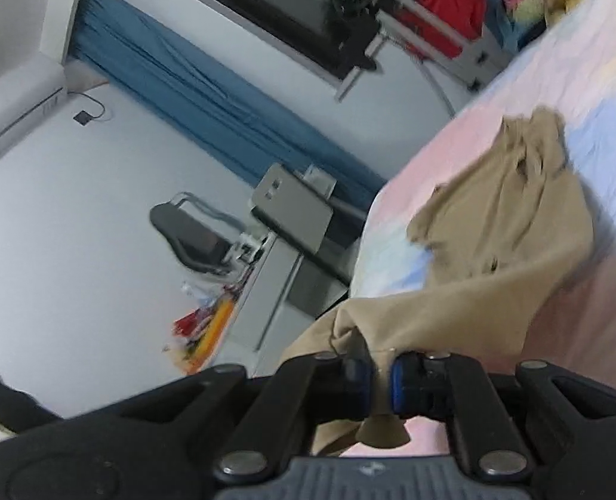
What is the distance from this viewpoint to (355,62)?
6.474 feet

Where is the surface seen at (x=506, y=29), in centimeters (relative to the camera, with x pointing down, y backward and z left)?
(-80.2, -134.7, -69.4)

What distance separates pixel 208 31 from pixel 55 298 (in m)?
1.47

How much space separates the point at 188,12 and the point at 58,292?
1.48 meters

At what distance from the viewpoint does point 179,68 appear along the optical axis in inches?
83.60

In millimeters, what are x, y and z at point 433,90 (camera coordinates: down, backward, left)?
(-745, -1916, -567)

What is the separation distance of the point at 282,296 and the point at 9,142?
1566mm

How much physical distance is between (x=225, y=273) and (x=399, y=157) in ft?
3.47

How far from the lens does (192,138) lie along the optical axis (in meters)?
2.42

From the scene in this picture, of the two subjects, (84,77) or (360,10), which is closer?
(360,10)

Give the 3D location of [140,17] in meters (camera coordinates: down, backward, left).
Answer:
(-1.209, -2.020, 0.935)

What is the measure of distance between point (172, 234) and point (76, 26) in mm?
1410

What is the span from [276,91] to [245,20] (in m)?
0.41

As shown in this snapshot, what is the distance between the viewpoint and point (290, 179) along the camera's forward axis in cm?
185.0

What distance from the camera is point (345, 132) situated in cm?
225.8

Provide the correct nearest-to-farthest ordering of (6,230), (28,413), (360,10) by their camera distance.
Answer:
1. (28,413)
2. (360,10)
3. (6,230)

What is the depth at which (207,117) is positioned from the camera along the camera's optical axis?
230.6 centimetres

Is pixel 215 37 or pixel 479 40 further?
pixel 215 37

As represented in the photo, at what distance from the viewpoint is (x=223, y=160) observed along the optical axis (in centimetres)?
247.2

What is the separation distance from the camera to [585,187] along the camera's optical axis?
1.359 ft

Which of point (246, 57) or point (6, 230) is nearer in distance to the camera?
point (6, 230)

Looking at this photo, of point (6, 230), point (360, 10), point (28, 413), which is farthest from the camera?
point (6, 230)

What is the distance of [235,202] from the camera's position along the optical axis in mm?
2424
